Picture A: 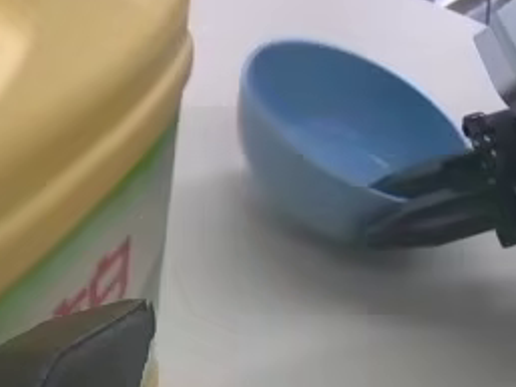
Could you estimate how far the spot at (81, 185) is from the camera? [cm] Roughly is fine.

14

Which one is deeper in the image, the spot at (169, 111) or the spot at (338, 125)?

spot at (338, 125)

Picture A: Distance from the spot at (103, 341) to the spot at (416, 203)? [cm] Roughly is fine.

30

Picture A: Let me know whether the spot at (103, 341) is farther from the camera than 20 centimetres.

No.

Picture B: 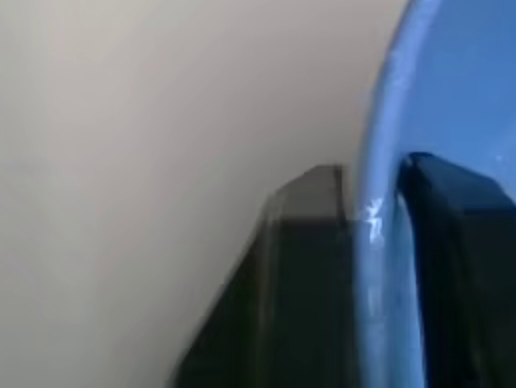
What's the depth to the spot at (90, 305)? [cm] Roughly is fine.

12

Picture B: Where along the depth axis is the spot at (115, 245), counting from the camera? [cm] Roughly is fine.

13

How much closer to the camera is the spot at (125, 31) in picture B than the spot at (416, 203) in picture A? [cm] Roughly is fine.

23

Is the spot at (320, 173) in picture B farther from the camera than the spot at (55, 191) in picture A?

No.

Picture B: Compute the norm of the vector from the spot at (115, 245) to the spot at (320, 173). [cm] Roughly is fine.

5

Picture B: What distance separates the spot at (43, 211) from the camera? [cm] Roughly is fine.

13

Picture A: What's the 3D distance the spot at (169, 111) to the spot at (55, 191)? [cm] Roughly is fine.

5

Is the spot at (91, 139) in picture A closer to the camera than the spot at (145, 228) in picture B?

No.

